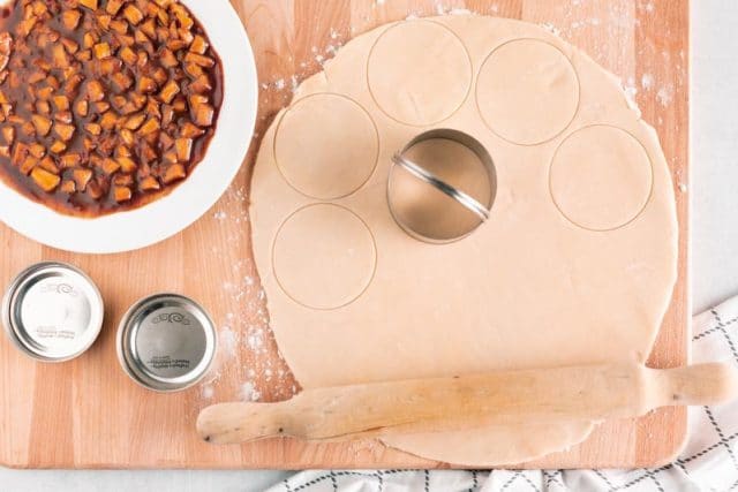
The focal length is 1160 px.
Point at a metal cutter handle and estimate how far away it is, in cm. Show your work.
Location: (442, 186)
Edge pixels: (392, 156), (488, 216)
Size in pixels = sqrt((488 - 392)**2 + (216 - 156)**2) = 113 px
Real size ~ 7.7 cm
Distance from the camera = focal length * real size / size in pixels = 1160 * 7.7 / 113 = 79.0 cm
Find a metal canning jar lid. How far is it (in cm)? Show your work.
Location: (166, 342)
Edge pixels: (118, 349), (215, 335)
Size in pixels = sqrt((215 - 118)**2 + (349 - 335)**2) = 98 px
Real size ~ 7.1 cm
Distance from the camera = focal length * real size / size in pixels = 1160 * 7.1 / 98 = 84.0 cm
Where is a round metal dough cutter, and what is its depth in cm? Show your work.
Location: (442, 186)
Edge pixels: (415, 237), (467, 134)
Size in pixels = sqrt((467 - 415)**2 + (237 - 134)**2) = 115 px
Real size ~ 8.3 cm
Distance from the camera = focal length * real size / size in pixels = 1160 * 8.3 / 115 = 83.7 cm
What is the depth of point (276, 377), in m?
0.851
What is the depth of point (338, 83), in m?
0.853
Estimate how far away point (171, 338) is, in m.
0.844
